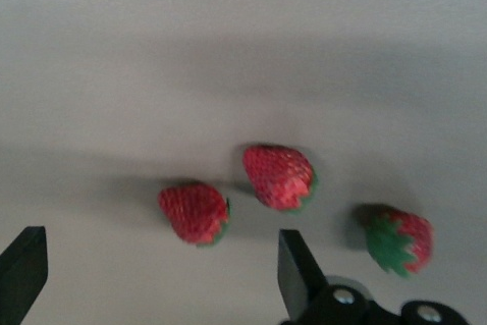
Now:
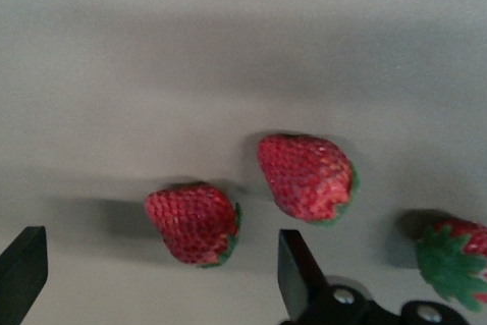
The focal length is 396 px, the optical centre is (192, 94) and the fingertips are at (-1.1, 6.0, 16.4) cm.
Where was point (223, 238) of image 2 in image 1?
[217, 224]
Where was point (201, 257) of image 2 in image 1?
[200, 237]
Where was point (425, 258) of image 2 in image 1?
[370, 239]
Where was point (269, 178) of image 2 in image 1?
[251, 178]
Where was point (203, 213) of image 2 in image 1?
[202, 205]
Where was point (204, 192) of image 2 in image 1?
[202, 188]
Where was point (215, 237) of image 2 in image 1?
[211, 223]
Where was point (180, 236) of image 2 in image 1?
[185, 221]
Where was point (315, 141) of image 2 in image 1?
[285, 150]
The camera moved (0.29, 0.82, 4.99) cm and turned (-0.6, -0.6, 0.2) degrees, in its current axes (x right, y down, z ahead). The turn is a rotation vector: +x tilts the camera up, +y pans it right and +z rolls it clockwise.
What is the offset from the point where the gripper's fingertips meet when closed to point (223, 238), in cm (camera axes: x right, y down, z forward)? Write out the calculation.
Match in image 1: (217, 224)
Lens distortion: small
Corrected for the turn = (217, 224) rotated by (0.6, 0.6, -0.2) degrees = (222, 219)
Disparity in y = 219 − 238 = -19 px
Pixels from centre = 219 − 94 = 125 px
Depth = (focal length × move down − pixels from centre × move ahead) / disparity = (396 × 0.82 − 125 × 4.99) / (-19) = (324.72 − 623.75) / (-19) = -299.03 / (-19) = 15.7 cm
Right of the camera = (x − centre x) × depth / focal length = (223 − 192) × 15.7 / 396 = 1.2 cm
Down from the camera = (y − centre y) × depth / focal length = (238 − 94) × 15.7 / 396 = 5.7 cm
Offset = (right, down, depth) − fingertips = (1.2, 5.7, 15.7) − (-1.1, 6.0, 16.4) = (2.3, -0.3, -0.7) cm
Between the fingers? maybe
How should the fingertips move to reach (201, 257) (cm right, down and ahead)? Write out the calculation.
Match in image 1: (200, 237)
Lens distortion: small
Corrected for the turn = (200, 237) rotated by (0.6, 0.6, -0.2) degrees = (205, 232)
Disparity in y = 232 − 257 = -25 px
Pixels from centre = 232 − 94 = 138 px
Depth = (focal length × move down − pixels from centre × move ahead) / disparity = (396 × 0.82 − 138 × 4.99) / (-25) = (324.72 − 688.62) / (-25) = -363.9 / (-25) = 14.6 cm
Right of the camera = (x − centre x) × depth / focal length = (201 − 192) × 14.6 / 396 = 0.3 cm
Down from the camera = (y − centre y) × depth / focal length = (257 − 94) × 14.6 / 396 = 6.0 cm
Offset = (right, down, depth) − fingertips = (0.3, 6.0, 14.6) − (-1.1, 6.0, 16.4) = (1.4, 0.0, -1.8) cm
Between the fingers? yes
